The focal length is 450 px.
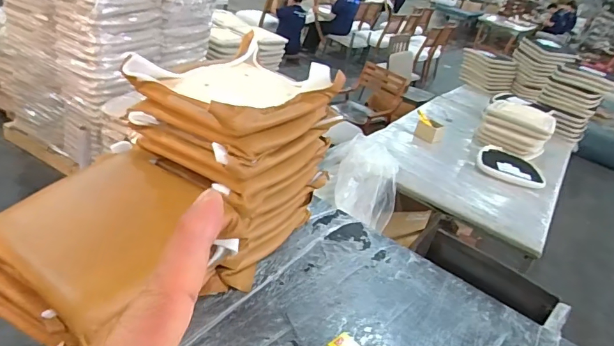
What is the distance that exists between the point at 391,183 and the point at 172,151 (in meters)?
1.400

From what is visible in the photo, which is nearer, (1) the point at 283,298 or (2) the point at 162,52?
(1) the point at 283,298

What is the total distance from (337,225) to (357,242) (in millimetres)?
117

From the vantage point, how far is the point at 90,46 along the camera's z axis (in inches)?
91.17

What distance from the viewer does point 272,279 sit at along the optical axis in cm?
144.7

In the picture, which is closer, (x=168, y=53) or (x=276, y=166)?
(x=276, y=166)

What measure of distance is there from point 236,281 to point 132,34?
1743 mm

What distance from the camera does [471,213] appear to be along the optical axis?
228.0 cm

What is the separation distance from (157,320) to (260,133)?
108.6 centimetres

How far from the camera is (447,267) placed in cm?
172.5

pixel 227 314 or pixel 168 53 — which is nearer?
pixel 227 314

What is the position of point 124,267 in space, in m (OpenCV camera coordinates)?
(-0.412, 0.214, 1.006)

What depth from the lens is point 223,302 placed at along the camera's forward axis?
4.327ft

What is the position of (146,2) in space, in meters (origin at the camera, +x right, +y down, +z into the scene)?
(-0.864, -0.916, 2.404)

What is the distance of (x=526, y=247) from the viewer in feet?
7.051

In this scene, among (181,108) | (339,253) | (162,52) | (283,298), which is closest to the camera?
(181,108)

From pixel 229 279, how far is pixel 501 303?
0.971 metres

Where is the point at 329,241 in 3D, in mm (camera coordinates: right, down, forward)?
(85, 258, 1677)

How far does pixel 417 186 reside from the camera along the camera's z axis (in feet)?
7.797

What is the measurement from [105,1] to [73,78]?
1.834 ft

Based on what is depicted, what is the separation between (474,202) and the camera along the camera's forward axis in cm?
272.6

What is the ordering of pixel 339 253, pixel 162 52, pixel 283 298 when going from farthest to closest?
pixel 162 52 > pixel 339 253 > pixel 283 298

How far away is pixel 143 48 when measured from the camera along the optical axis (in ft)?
8.565
